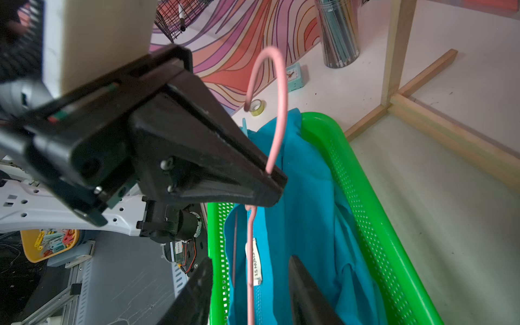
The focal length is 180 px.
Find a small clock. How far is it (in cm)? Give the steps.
Pixel: (295, 79)
Endpoints: (293, 64), (296, 89)
Span in pixels = sqrt((296 - 293)^2 + (89 - 64)^2) = 25 px
Real span: about 7.2 cm
Depth = focal length * real span / span in pixels = 180 * 7.2 / 25 = 51.8 cm
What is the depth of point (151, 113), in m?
0.080
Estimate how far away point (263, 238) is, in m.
0.186
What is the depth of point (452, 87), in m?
0.330
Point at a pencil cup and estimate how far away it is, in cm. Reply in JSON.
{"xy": [338, 36], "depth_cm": 40.3}
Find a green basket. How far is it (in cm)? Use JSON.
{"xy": [409, 305], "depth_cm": 19.3}
